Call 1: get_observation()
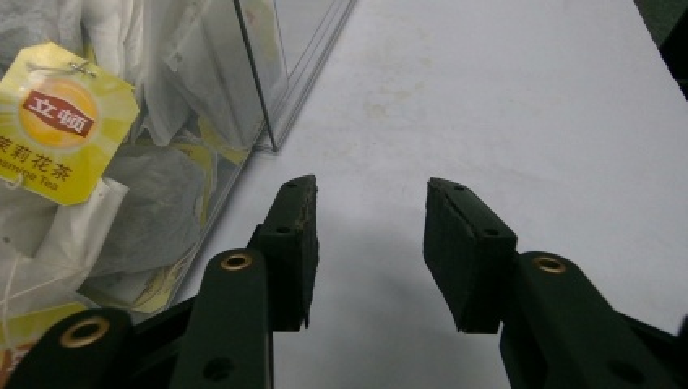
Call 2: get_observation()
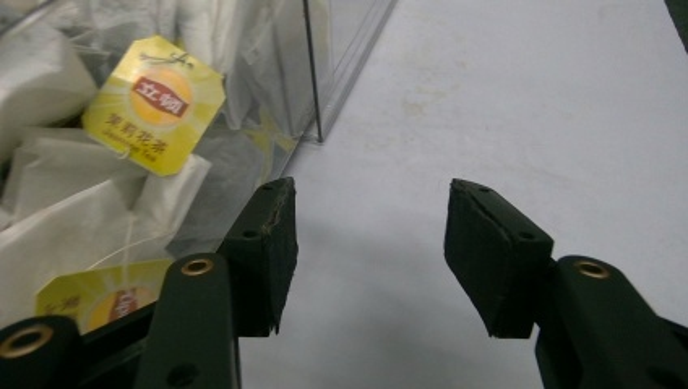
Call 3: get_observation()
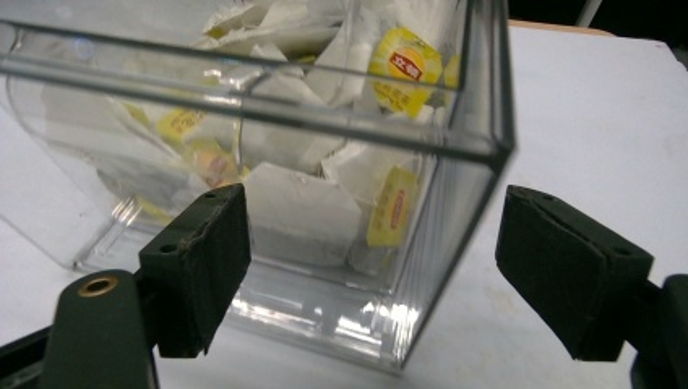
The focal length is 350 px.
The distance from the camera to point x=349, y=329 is 14.3 cm.
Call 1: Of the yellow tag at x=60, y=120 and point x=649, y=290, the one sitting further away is point x=649, y=290.
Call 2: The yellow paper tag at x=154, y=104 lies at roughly 9.5 cm from the camera.
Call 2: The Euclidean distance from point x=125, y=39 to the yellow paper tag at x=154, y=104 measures 2.1 cm.
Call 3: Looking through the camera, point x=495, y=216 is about 18.1 cm away.
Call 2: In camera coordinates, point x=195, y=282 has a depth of 6.2 cm.
